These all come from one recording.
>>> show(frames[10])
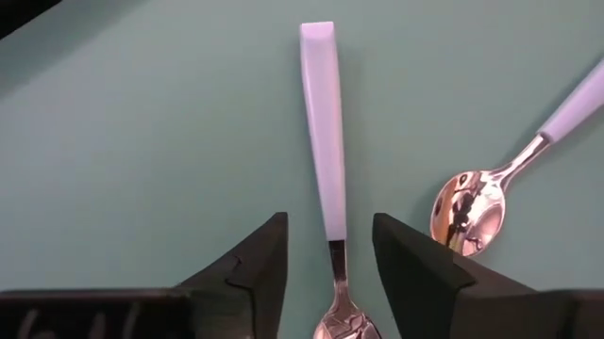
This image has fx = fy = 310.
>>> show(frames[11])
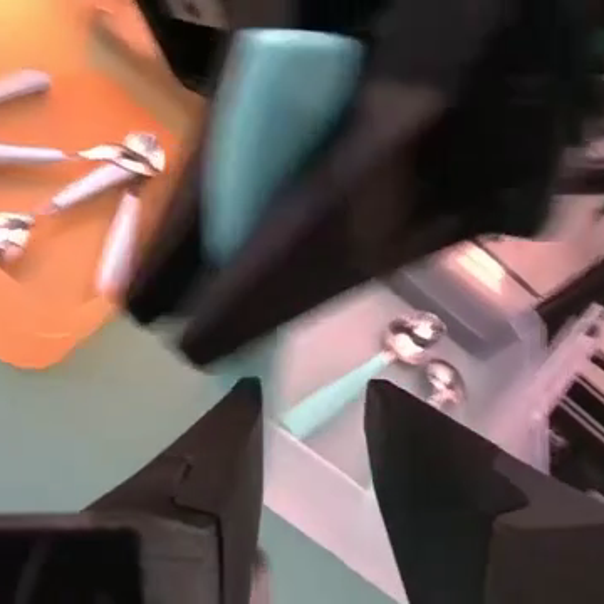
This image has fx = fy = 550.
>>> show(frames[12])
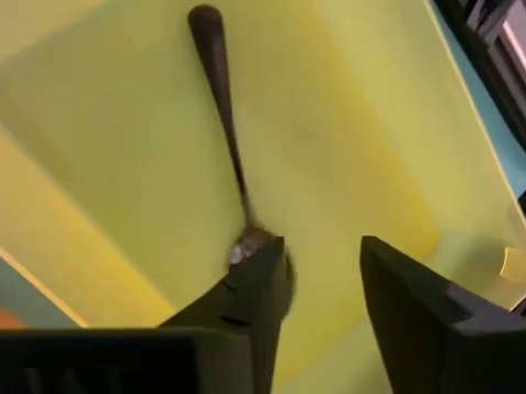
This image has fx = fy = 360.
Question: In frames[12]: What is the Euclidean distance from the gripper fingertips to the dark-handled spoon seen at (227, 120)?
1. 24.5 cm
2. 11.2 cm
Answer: 2

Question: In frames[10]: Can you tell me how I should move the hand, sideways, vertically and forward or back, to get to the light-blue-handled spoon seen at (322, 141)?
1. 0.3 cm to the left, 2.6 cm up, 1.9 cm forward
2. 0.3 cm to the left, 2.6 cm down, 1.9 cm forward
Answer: 1

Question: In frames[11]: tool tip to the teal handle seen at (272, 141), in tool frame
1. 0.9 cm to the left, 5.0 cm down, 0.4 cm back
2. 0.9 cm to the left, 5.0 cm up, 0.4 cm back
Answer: 2

